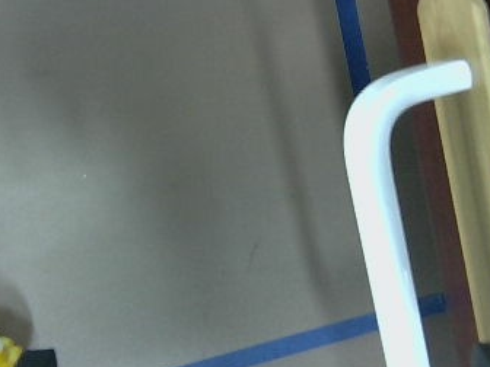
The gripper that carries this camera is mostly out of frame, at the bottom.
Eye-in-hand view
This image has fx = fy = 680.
the white handle horizontal offset from tool tip ... right: 37 mm
jaw tips to the white handle forward along the gripper's axis ... 13 mm
the white handle above/below tool axis (wrist cam) ... up: 64 mm
